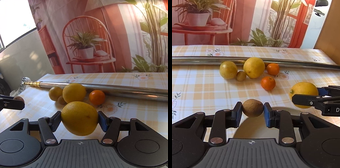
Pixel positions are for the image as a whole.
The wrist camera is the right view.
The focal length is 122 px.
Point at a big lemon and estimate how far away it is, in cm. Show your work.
Position in the image: (254, 67)
Edges: (248, 58), (260, 75)
Apparent size = √((260 - 248)² + (75 - 58)²) = 21 px
Physical size ≈ 5.4 cm
Distance from the camera = focal length × physical size / apparent size = 122 × 5.4 / 21 = 31.4 cm
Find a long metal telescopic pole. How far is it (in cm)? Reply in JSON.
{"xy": [214, 60], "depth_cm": 32.9}
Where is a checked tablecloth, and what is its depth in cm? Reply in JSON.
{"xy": [178, 89], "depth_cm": 25.3}
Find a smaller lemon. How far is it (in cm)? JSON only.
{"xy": [228, 70], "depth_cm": 28.8}
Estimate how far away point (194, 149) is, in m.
0.048
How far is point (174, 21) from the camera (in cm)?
57.3
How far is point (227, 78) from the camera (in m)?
0.298
